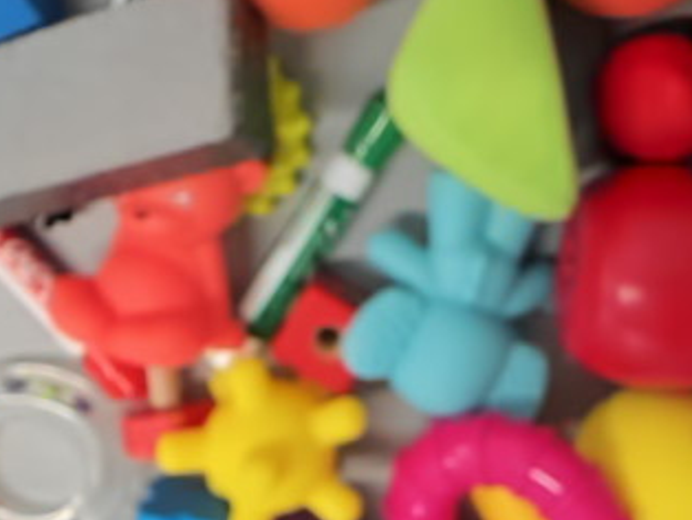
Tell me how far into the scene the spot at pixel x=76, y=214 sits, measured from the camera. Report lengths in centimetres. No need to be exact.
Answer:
The camera is 41 centimetres from the spot at pixel x=76, y=214.
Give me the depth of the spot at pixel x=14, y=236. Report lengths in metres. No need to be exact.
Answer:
Close to 0.41 metres.
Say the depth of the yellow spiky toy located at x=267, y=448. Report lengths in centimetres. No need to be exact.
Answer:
Roughly 39 centimetres from the viewpoint.
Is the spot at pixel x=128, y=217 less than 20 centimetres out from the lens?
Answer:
No.
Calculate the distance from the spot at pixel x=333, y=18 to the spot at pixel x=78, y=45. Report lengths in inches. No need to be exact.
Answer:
Straight line: 3 inches.
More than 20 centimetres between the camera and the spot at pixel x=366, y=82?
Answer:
Yes.
